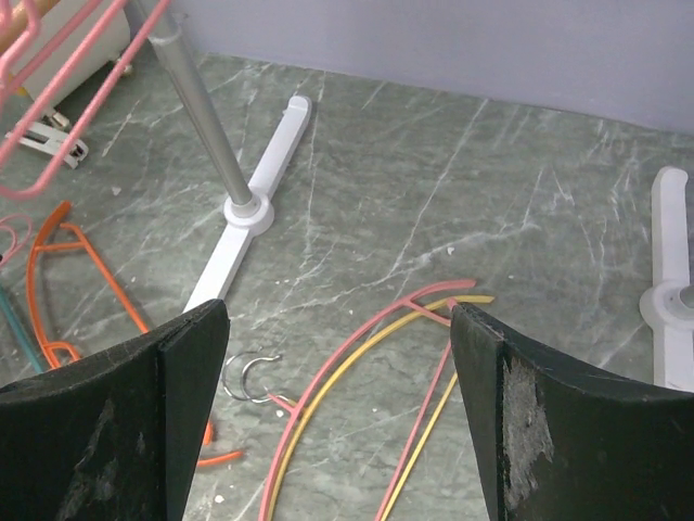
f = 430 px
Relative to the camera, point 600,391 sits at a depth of 6.8cm.
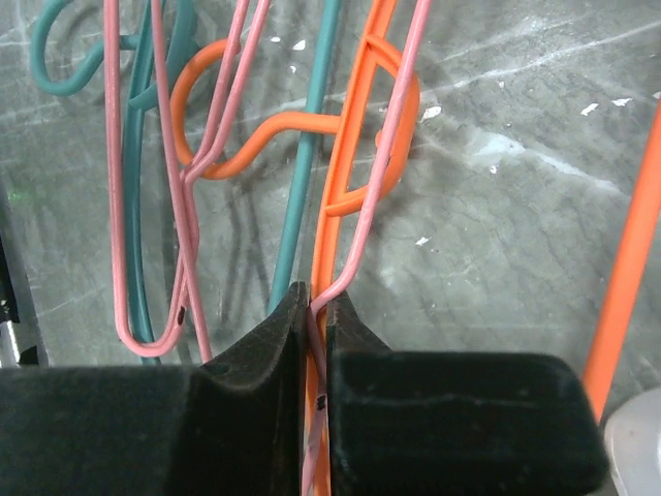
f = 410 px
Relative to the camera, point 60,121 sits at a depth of 23.5cm.
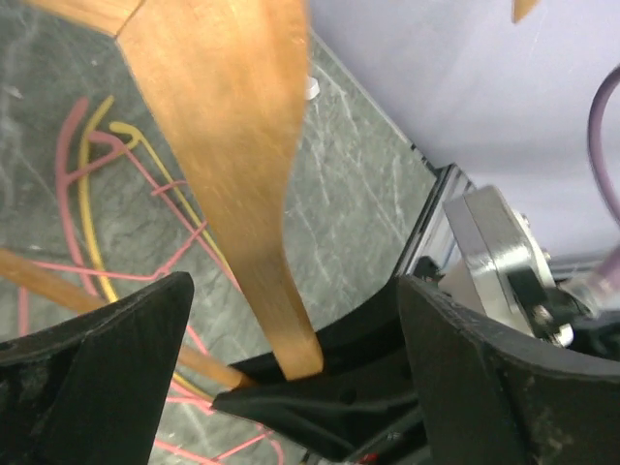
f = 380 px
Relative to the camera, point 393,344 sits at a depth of 19.1cm.
